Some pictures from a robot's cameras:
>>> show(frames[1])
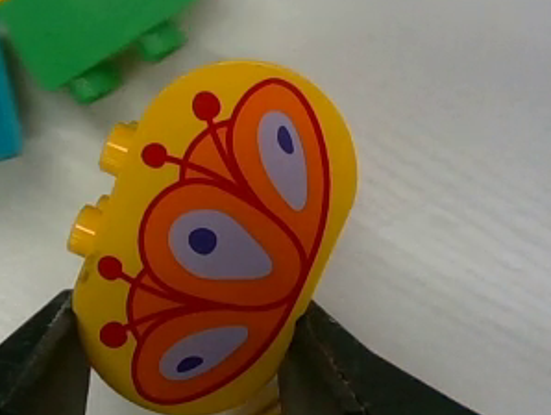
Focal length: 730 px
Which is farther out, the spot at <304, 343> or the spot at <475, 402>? The spot at <475, 402>
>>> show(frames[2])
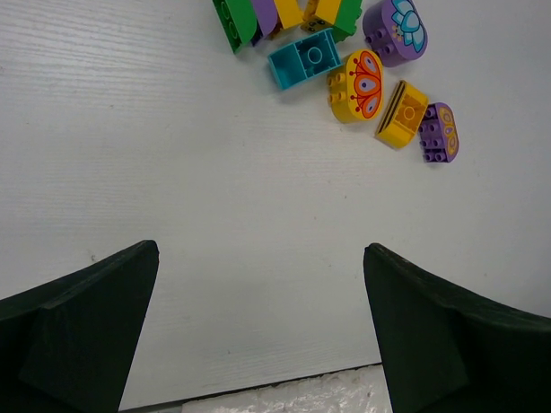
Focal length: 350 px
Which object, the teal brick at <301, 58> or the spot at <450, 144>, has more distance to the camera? The spot at <450, 144>
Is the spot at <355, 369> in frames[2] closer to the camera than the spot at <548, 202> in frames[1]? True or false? False
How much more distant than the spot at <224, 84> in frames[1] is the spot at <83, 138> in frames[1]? 4.5 cm
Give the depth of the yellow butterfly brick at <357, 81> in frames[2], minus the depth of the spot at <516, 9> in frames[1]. 14.4 cm
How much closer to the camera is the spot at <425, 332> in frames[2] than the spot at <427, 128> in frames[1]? 8.2 cm
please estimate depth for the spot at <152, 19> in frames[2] 27.9 cm
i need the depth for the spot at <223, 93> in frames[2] 30.5 cm
